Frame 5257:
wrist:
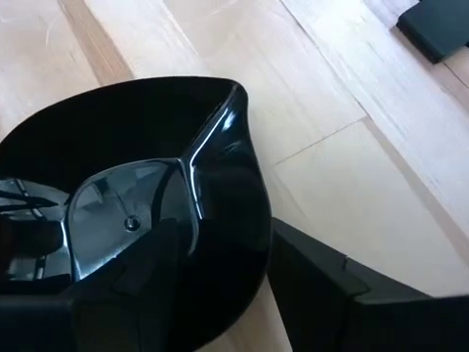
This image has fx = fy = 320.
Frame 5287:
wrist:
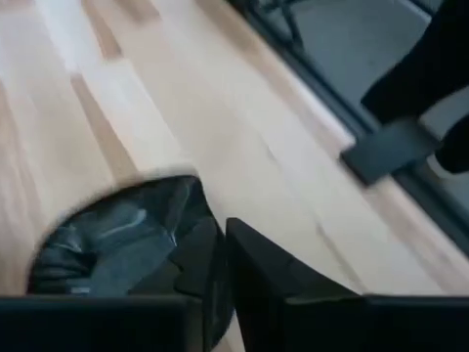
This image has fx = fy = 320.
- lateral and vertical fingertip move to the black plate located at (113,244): Left by 1.8 in, down by 0.9 in.
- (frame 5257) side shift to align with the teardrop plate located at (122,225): Left by 1.3 in.
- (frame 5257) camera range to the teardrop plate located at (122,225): 4.1 in.
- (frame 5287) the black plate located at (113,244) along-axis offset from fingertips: 1.2 in.
